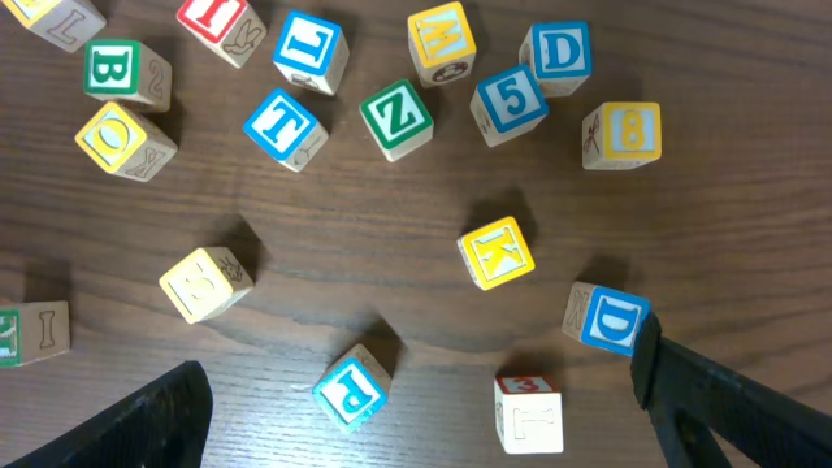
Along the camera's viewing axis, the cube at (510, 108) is 0.220 m out.
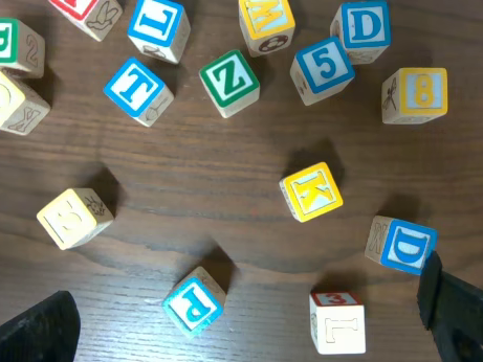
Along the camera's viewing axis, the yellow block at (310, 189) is 0.215 m out.
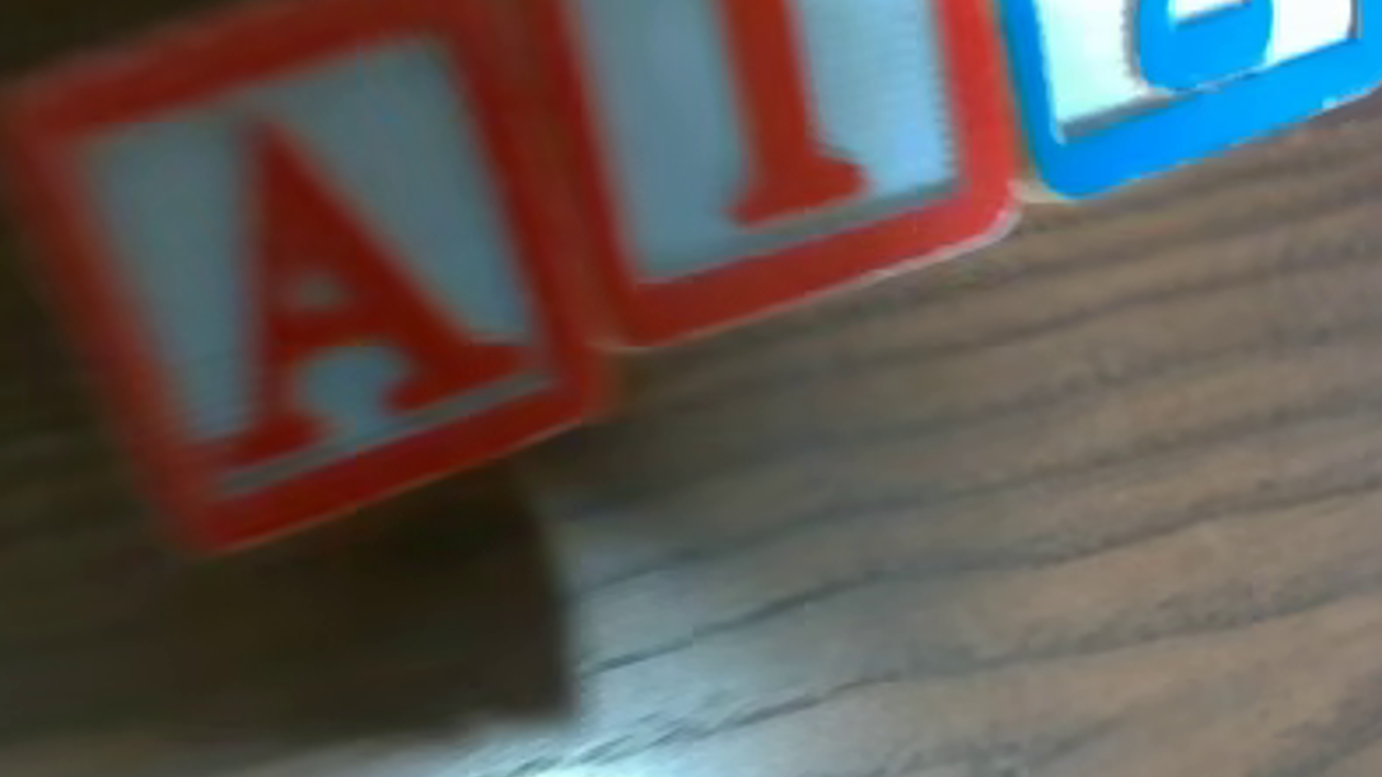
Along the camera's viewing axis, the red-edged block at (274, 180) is 0.068 m out.
